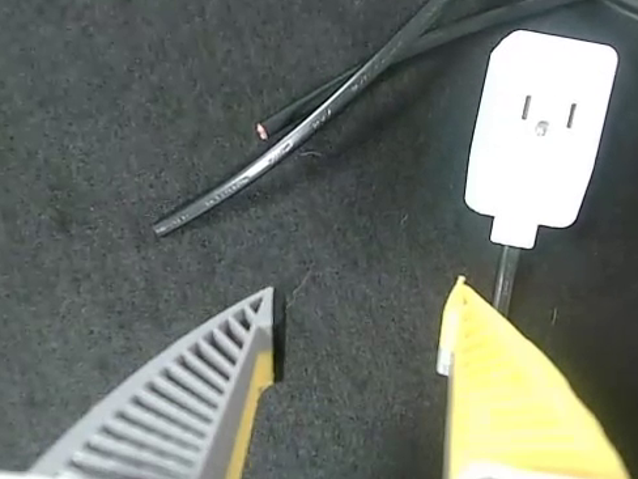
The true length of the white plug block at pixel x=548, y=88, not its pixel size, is 6 centimeters.
